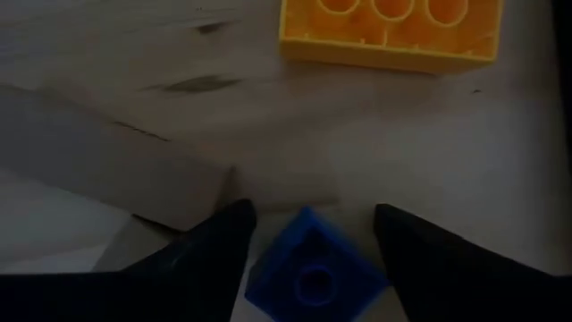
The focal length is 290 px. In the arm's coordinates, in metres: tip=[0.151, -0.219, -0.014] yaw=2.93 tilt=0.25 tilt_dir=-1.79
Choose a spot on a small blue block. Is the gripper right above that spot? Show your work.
Small blue block: at (315, 283)
Going straight down, the gripper lands at: (316, 211)
Gap right in the picture ≈ -0.002 m
Gap up in the picture ≈ -0.018 m
Picture right, in the arm's axes = (cos(yaw), sin(yaw)) = (cos(2.93), sin(2.93)) = (-0.978, 0.210)
Picture up, in the arm's axes = (-sin(yaw), cos(yaw)) = (-0.210, -0.978)
Move = gap right × picture right + gap up × picture up = -0.002 × (-0.978, 0.210) + (-0.018) × (-0.210, -0.978) = (0.006, 0.017) m
Goal = tip + move = (0.151, -0.219) + (0.006, 0.017) = (0.157, -0.202) m
Distance to move = √(0.006² + 0.017²) = 0.018 m
Lined up (within 0.02 m)? 0.018 < 0.02, so yes
